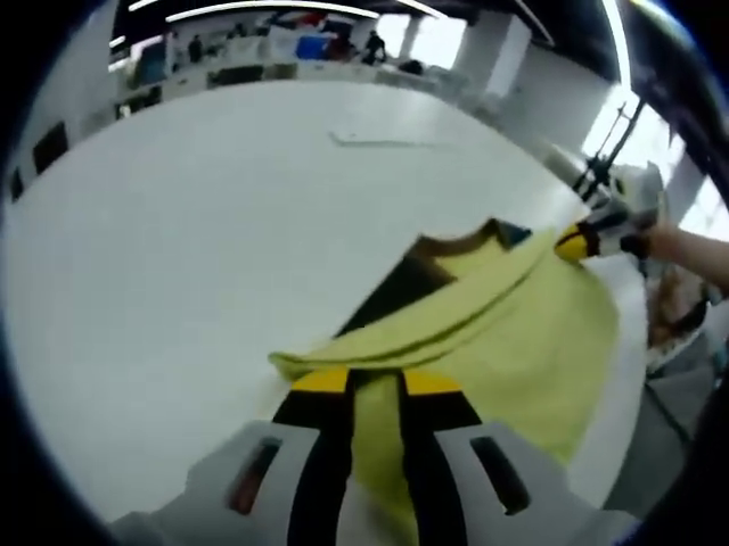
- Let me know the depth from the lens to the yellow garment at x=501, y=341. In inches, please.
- 6.0 inches
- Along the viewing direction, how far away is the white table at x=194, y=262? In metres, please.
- 0.145 metres
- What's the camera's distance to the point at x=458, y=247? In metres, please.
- 0.211 metres
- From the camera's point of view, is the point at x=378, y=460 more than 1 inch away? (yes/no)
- Yes
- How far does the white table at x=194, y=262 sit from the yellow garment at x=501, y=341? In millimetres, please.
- 234 millimetres
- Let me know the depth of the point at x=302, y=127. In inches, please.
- 12.8 inches
